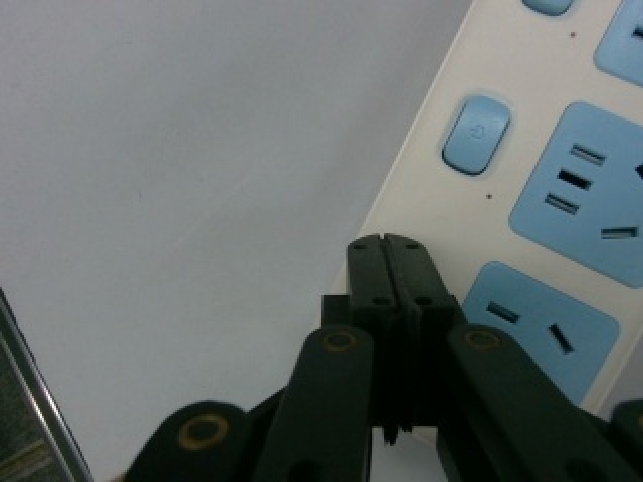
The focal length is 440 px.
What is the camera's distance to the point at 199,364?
0.15m

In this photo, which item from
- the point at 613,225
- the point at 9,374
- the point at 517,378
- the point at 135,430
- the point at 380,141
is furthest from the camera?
the point at 9,374

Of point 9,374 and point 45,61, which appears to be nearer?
point 45,61

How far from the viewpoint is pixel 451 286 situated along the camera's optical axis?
0.347 feet

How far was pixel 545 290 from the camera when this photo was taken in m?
0.10

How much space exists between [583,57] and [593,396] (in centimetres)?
7.9

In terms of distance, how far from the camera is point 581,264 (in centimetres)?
9.8

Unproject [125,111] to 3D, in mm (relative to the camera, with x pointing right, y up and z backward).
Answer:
(-71, 48, -164)

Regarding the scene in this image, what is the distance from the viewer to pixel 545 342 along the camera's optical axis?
100 millimetres

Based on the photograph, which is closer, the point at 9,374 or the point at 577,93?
the point at 577,93

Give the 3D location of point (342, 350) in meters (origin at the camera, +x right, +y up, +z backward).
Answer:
(0.003, -0.017, -0.069)

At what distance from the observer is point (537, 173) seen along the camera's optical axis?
10.0 cm

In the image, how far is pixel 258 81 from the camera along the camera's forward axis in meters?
0.15

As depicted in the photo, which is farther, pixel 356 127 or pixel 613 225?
pixel 356 127

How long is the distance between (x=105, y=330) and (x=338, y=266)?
91 mm

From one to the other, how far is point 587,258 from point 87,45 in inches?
7.18

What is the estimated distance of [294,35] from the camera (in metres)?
0.15

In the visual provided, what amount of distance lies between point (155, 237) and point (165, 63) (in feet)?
0.21

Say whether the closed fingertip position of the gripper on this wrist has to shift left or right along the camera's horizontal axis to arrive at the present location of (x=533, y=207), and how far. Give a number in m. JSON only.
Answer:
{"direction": "right", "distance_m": 0.034}

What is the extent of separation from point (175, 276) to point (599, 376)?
13.3cm

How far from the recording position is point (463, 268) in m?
0.10

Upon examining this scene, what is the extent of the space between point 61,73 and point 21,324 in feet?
0.32

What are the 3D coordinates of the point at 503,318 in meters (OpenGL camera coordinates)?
(0.044, -0.019, -0.103)

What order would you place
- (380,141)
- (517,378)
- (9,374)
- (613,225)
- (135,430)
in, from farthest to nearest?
(9,374) > (135,430) > (380,141) > (613,225) > (517,378)

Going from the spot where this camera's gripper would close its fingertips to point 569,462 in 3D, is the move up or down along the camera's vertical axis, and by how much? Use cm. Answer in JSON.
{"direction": "down", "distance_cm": 1.7}

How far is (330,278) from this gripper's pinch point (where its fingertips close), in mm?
34

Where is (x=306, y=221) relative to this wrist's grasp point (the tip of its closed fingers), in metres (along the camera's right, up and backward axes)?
(-0.021, 0.014, -0.033)
